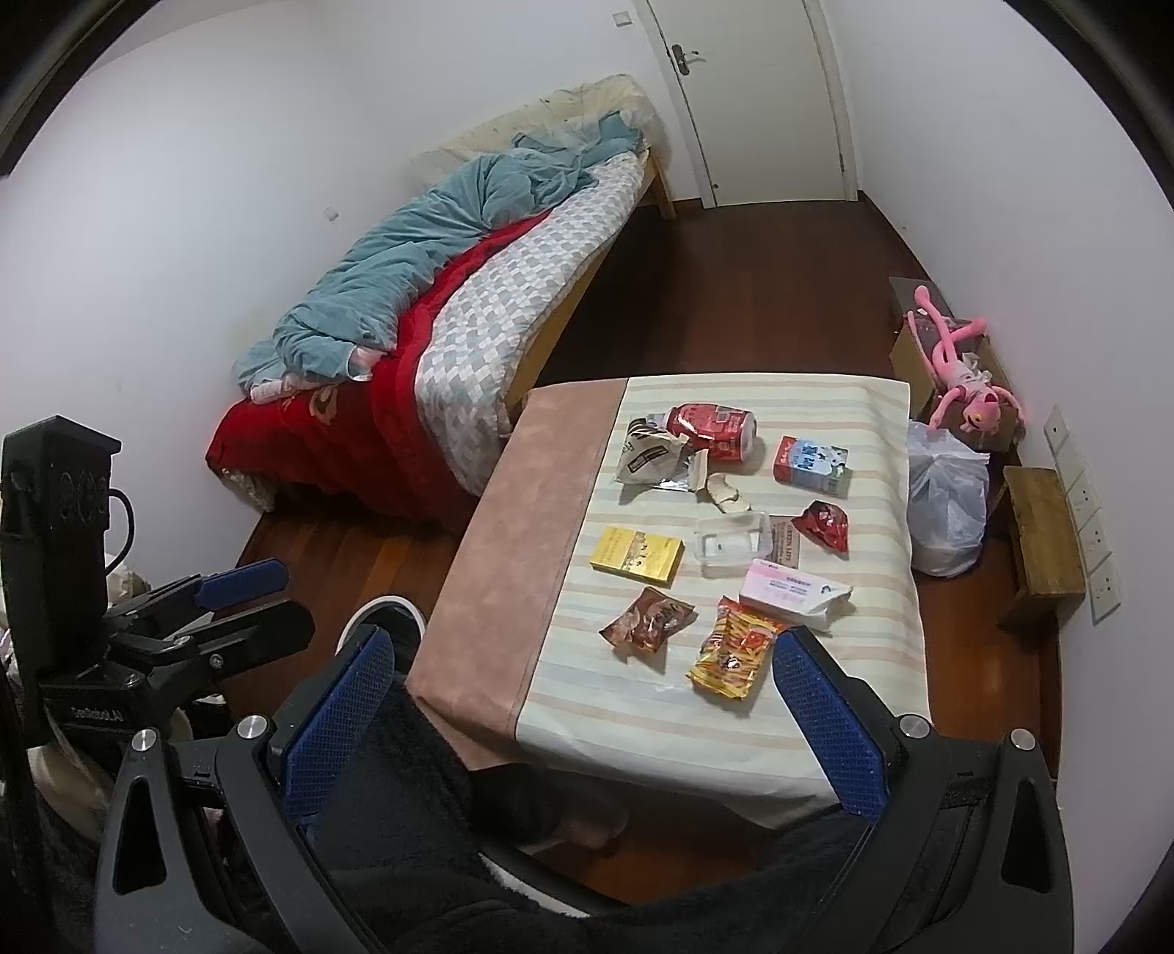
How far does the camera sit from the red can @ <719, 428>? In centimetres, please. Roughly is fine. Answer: 55 centimetres.
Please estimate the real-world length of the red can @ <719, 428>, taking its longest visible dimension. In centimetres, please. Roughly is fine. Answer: 12 centimetres.
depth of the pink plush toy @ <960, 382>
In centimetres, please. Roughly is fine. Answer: 75 centimetres.
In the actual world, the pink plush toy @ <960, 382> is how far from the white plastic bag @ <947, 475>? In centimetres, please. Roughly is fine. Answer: 24 centimetres.
